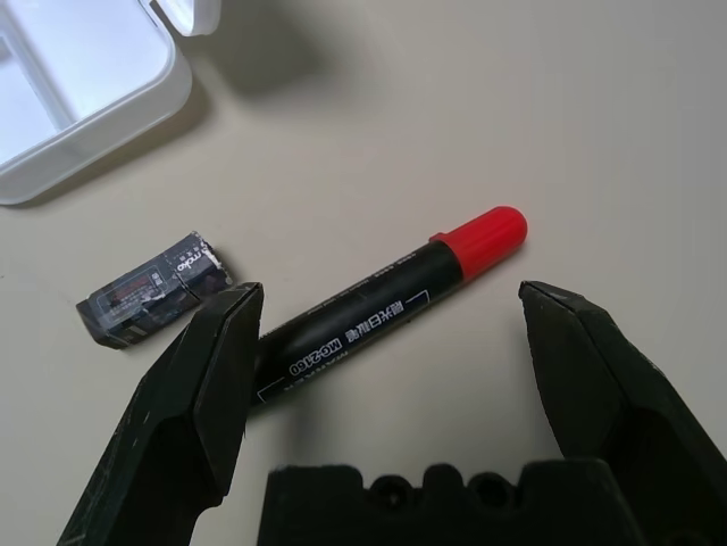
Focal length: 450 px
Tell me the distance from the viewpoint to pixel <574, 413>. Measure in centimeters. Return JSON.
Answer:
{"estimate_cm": 9.4}
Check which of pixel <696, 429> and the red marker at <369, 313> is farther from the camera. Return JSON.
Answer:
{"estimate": "red marker at <369, 313>"}
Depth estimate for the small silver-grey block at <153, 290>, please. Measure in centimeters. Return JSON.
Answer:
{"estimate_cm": 13.9}
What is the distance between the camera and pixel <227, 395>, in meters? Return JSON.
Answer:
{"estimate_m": 0.094}
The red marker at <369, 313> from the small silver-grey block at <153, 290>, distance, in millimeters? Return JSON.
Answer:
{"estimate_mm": 68}
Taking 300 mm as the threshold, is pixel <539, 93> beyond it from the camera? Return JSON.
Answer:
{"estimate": false}
